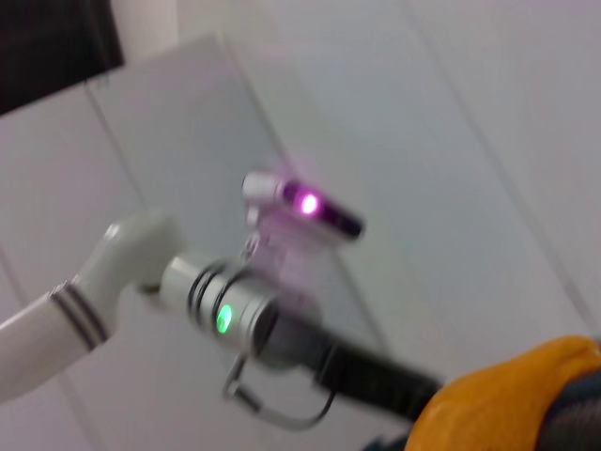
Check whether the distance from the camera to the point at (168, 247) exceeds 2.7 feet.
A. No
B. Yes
A
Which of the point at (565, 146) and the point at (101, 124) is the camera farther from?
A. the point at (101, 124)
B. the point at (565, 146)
A
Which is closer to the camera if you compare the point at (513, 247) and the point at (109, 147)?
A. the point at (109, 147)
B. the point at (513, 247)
B
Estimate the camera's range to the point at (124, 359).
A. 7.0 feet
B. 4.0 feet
B
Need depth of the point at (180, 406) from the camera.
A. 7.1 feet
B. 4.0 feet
B
